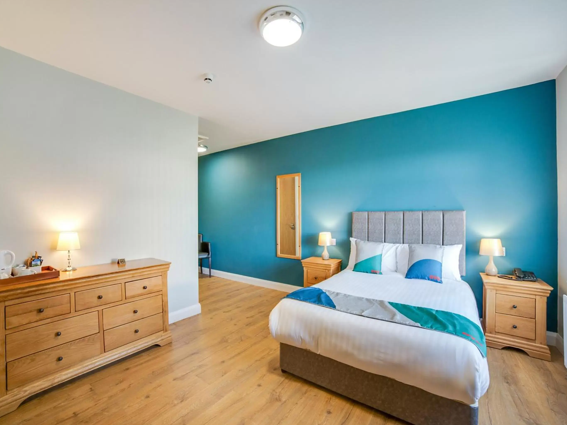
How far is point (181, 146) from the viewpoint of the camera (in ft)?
11.0

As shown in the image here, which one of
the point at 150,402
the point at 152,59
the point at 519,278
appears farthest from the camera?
the point at 519,278

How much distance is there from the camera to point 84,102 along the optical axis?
97.9 inches

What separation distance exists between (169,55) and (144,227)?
1.86 metres

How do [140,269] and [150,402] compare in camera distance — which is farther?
[140,269]

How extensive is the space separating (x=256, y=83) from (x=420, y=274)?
2690 mm

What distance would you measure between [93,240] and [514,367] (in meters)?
4.14

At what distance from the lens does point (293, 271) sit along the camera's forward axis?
449cm

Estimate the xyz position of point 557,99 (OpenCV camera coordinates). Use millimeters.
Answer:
(2783, -1145, 2722)

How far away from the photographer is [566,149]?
254 cm

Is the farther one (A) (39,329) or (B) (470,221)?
(B) (470,221)

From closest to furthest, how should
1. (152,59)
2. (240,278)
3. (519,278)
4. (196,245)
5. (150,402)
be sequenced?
(150,402), (152,59), (519,278), (196,245), (240,278)

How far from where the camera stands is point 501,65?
245cm

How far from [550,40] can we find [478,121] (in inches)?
41.0

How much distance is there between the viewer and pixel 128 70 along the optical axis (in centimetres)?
238

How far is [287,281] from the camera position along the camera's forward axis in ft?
14.9

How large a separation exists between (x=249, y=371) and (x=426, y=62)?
3.18 meters

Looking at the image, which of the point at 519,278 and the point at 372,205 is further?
the point at 372,205

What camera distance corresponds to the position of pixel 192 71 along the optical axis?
2.42 m

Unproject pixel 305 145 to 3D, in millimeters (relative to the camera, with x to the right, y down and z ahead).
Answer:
(369, -1154, 4442)

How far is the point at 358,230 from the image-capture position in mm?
3772

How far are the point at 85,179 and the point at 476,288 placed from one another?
449cm

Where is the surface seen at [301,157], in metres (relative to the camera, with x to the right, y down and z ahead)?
(0.31, -0.96, 4.48)
